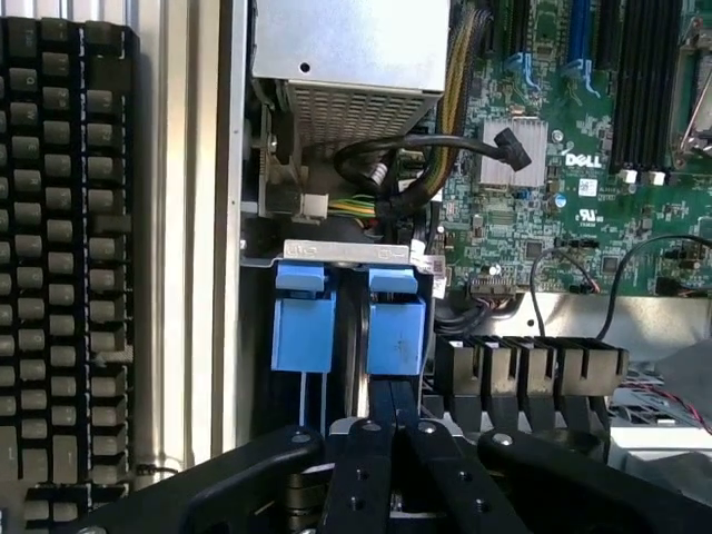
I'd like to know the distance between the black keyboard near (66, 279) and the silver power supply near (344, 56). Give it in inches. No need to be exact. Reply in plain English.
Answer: Straight-line distance, the black keyboard near (66, 279) to the silver power supply near (344, 56): 9in.
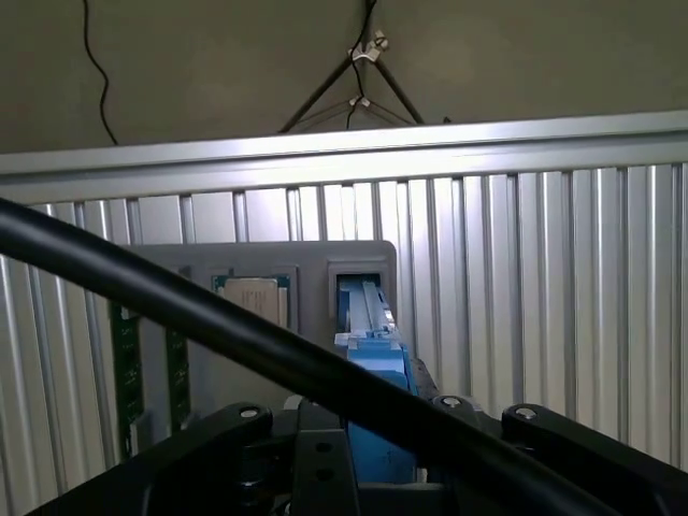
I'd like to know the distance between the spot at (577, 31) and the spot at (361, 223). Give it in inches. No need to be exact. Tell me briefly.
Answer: Straight-line distance, the spot at (577, 31) to the spot at (361, 223): 46in.
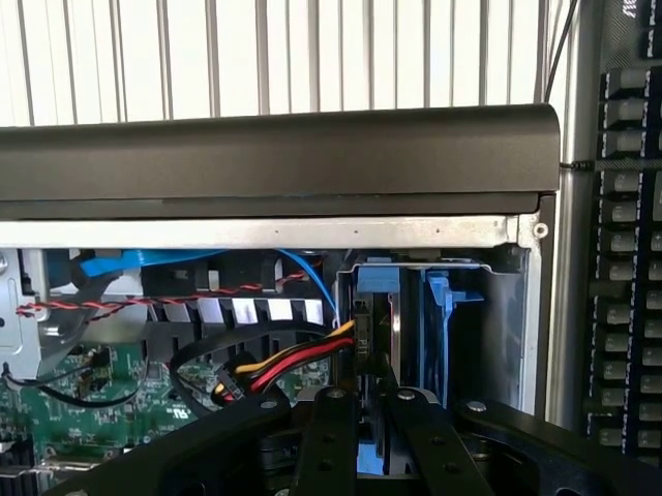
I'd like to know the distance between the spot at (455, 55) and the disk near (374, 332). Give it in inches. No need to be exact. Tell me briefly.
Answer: Straight-line distance, the spot at (455, 55) to the disk near (374, 332): 9in.
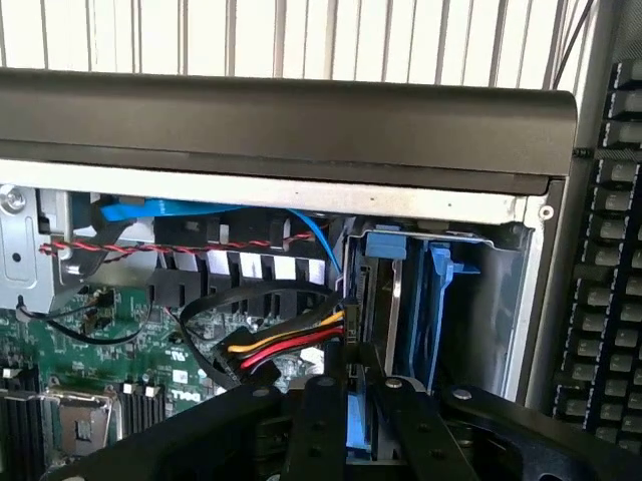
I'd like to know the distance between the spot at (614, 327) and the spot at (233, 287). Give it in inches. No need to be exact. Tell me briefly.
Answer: Straight-line distance, the spot at (614, 327) to the spot at (233, 287): 11in.
